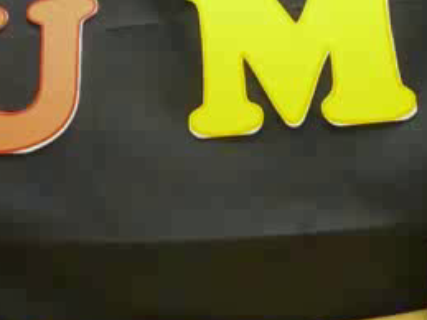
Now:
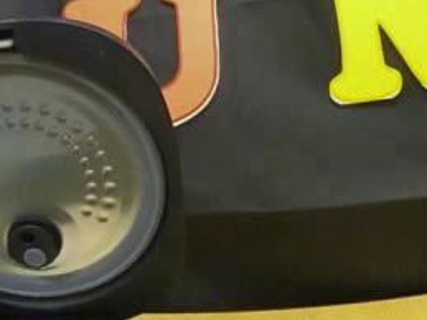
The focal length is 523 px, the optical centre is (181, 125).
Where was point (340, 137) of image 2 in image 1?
[198, 170]
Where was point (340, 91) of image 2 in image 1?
[199, 124]
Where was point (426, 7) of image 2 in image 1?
[294, 42]
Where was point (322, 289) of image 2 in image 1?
out of view
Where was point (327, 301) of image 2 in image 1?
out of view
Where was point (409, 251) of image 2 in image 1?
[265, 287]
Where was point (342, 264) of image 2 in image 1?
[195, 299]
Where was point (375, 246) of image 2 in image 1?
[229, 282]
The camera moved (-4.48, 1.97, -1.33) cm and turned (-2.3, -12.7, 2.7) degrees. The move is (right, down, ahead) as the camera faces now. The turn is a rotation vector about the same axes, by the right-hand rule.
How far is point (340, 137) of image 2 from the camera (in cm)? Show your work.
In image 1: (198, 170)
Lens distortion: too large to triangulate
Depth by eye ~ 74.3 cm
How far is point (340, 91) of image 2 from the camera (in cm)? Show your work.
In image 1: (199, 124)
Lens distortion: too large to triangulate
Depth by eye ~ 74.4 cm
